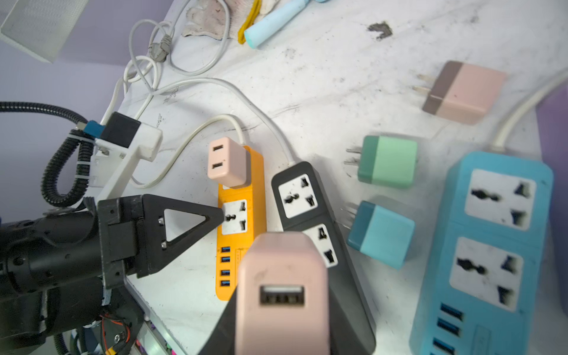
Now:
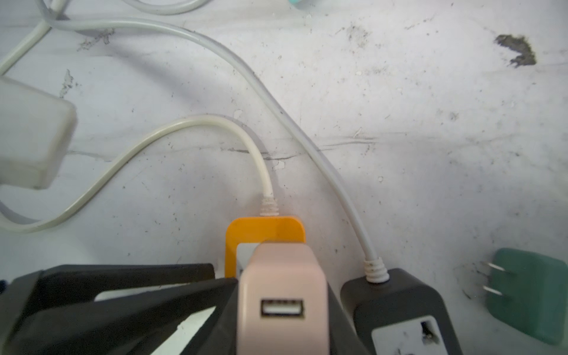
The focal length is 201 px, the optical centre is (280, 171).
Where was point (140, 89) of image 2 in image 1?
[188, 113]
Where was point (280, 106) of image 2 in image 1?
[250, 102]
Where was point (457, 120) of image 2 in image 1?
[344, 81]
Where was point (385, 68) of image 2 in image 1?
[304, 65]
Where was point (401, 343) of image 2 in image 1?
[291, 189]
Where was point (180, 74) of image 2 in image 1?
[205, 101]
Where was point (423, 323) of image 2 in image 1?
[302, 178]
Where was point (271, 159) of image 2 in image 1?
[247, 129]
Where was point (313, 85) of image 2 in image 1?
[267, 86]
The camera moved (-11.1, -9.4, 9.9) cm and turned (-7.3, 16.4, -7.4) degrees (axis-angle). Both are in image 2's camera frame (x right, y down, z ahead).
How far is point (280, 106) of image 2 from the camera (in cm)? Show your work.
In image 1: (250, 102)
Lens distortion: small
Corrected for the turn = (250, 102) rotated by (7.3, -16.4, 7.4) degrees = (196, 56)
Shift in x = 196 - 280 = -84 px
Pixels from centre = 196 - 280 = -84 px
Depth = (focal length · move right - pixels from centre · move ahead) / shift = (201 · (-11.1) - (-84) · 9.9) / (-84) = (-2231.1 - (-831.6)) / (-84) = -1399.5 / (-84) = 16.7 cm
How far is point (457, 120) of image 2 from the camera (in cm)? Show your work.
In image 1: (344, 81)
Lens distortion: small
Corrected for the turn = (344, 81) rotated by (7.3, -16.4, 7.4) degrees = (299, 60)
Shift in x = 299 - 457 = -158 px
Pixels from centre = 299 - 280 = 19 px
Depth = (focal length · move right - pixels from centre · move ahead) / shift = (201 · (-11.1) - 19 · 9.9) / (-158) = (-2231.1 - 188.1) / (-158) = -2419.2 / (-158) = 15.3 cm
